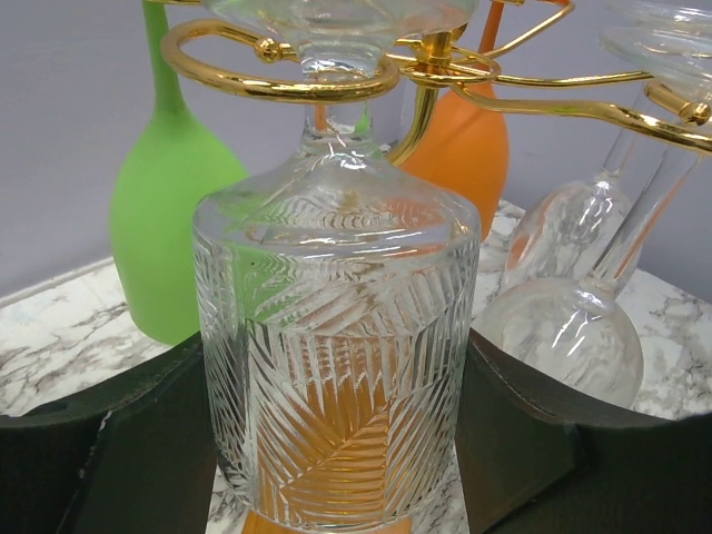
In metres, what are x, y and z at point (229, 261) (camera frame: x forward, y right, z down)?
(0.087, -0.026, -0.002)

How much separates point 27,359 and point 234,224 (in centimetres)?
44.7

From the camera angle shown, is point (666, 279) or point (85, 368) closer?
point (85, 368)

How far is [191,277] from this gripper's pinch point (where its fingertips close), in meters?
0.087

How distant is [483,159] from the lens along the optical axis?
0.289 m

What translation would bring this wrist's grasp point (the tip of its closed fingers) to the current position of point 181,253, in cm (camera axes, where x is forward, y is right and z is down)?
(4.2, -7.2, -2.7)

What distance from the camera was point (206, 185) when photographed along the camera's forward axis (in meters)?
0.186

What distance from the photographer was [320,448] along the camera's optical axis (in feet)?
0.310

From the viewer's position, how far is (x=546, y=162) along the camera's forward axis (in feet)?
2.317

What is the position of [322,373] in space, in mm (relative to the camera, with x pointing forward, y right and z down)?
(90, -8, 21)

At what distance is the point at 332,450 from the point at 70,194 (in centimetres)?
50.4

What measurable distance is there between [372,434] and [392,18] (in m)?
0.088

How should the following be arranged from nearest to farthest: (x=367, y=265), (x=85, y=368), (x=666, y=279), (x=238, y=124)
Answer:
1. (x=367, y=265)
2. (x=85, y=368)
3. (x=238, y=124)
4. (x=666, y=279)

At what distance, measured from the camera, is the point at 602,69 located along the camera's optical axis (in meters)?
0.597

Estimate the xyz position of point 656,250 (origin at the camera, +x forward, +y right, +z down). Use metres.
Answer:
(0.644, 0.443, -0.032)

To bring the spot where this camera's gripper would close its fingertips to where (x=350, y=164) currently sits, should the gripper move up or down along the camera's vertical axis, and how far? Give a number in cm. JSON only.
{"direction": "up", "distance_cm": 4.4}

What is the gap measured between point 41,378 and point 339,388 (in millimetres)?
433

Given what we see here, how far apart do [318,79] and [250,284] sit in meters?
0.045

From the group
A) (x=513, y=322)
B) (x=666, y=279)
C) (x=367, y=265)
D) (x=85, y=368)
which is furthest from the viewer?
(x=666, y=279)

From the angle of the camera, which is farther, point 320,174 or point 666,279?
point 666,279

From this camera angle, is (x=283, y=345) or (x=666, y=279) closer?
(x=283, y=345)

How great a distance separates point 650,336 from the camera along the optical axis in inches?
20.91

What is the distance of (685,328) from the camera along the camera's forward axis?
1.801 ft

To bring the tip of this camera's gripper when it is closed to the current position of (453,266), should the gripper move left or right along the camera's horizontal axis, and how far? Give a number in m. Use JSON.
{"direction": "right", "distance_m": 0.027}

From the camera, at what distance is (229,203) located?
9.6cm

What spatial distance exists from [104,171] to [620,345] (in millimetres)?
524

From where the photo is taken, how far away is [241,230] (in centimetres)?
8.8
